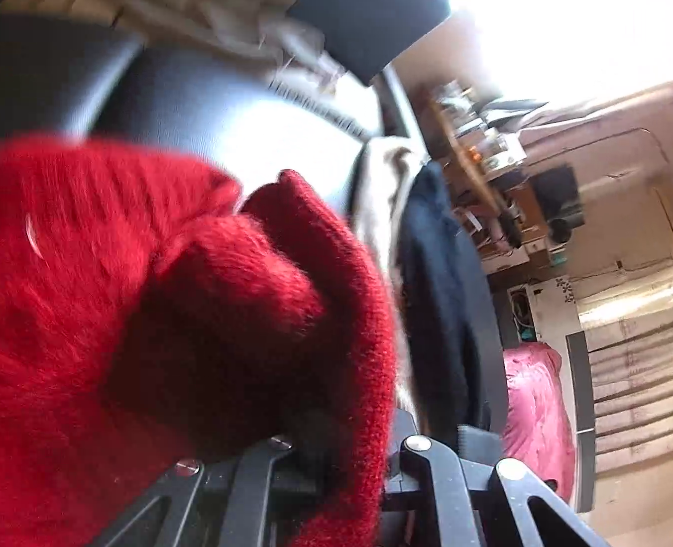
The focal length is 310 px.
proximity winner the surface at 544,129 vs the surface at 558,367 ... The surface at 544,129.
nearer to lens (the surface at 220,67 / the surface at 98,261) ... The surface at 98,261.
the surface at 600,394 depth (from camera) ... 1.91 m.
